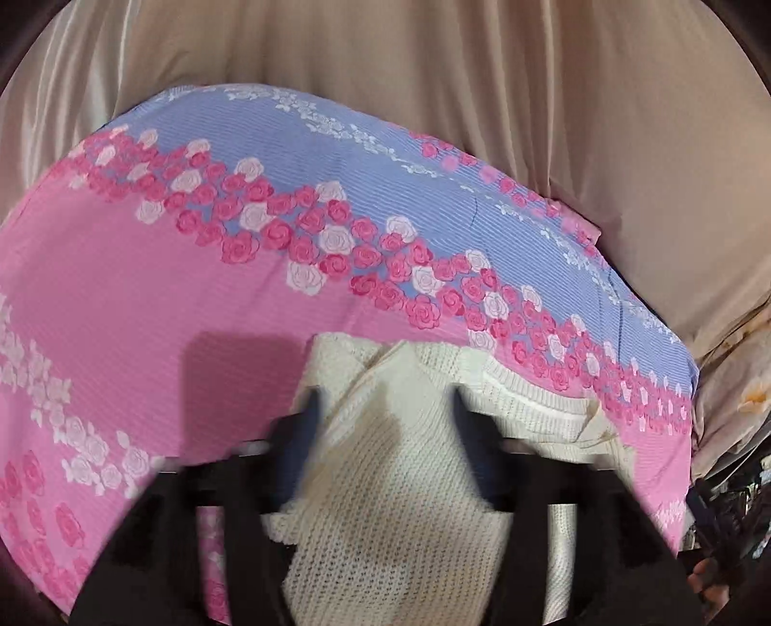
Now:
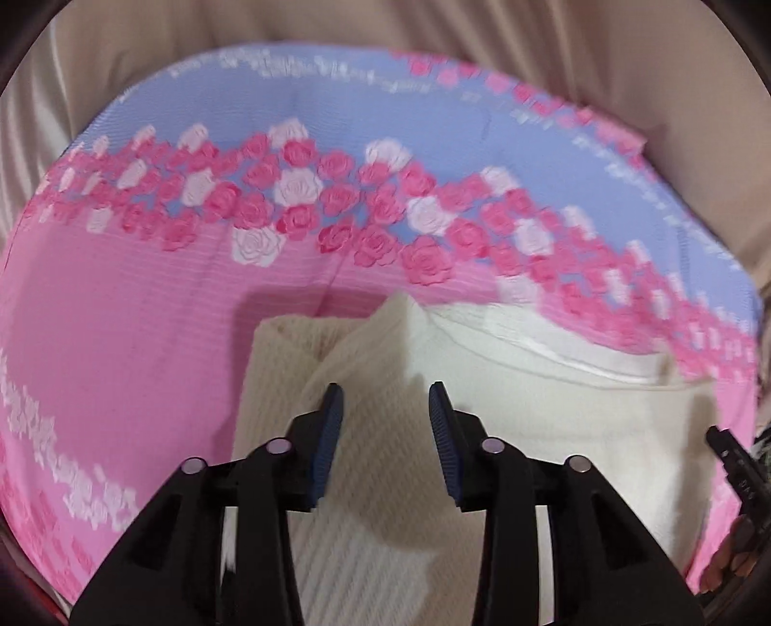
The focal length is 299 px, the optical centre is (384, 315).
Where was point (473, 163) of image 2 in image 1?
[461, 244]
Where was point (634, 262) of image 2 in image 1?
[573, 331]
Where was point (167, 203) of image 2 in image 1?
[224, 221]
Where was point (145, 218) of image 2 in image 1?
[202, 226]
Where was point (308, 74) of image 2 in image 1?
[346, 138]
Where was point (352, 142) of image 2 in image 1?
[377, 211]
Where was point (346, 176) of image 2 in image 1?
[371, 239]
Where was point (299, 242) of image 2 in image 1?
[336, 282]
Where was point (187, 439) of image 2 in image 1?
[233, 416]
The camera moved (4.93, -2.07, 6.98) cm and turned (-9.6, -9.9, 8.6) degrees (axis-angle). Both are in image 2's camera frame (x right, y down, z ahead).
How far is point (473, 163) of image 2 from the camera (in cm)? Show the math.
Same point in image 1: (461, 244)
Lens distortion: too large to triangulate
Depth by eye ≈ 22.4 cm
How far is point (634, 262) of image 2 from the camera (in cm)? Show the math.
Same point in image 1: (573, 331)
Lens distortion: too large to triangulate
Depth by eye ≈ 22.5 cm
